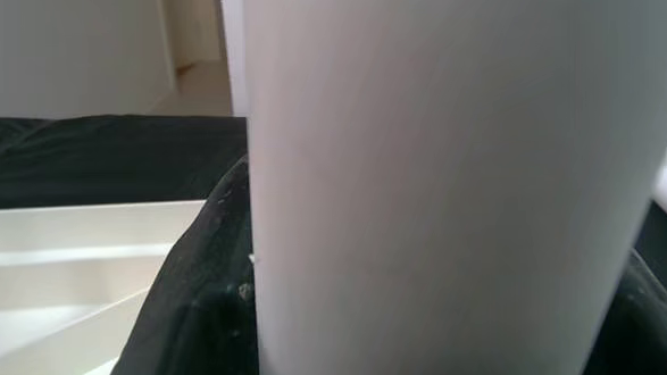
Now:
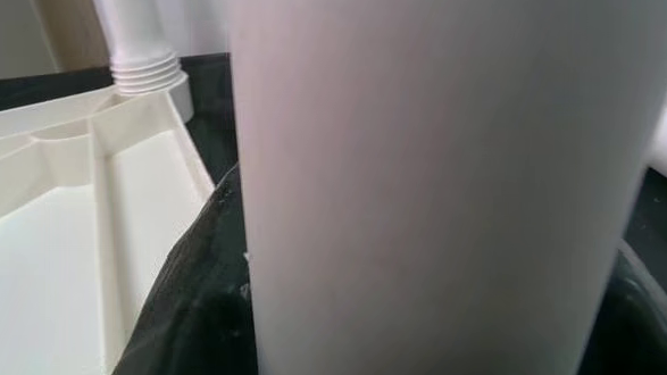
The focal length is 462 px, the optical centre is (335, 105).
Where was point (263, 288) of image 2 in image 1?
moved
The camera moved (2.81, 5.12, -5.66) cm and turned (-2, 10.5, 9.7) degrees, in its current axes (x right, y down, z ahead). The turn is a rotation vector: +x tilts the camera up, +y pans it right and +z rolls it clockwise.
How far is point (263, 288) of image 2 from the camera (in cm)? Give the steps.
In image 1: it moved, so can't triangulate
Estimated depth ≈ 5.8 cm
